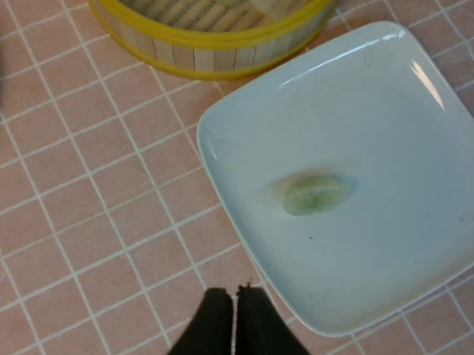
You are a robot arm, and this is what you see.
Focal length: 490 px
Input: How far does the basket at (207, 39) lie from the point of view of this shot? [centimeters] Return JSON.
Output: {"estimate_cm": 39.8}
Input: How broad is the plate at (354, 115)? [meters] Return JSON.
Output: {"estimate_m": 0.238}
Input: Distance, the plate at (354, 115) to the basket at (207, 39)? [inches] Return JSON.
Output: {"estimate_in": 6.2}
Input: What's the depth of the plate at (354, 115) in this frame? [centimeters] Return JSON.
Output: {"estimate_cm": 46.0}
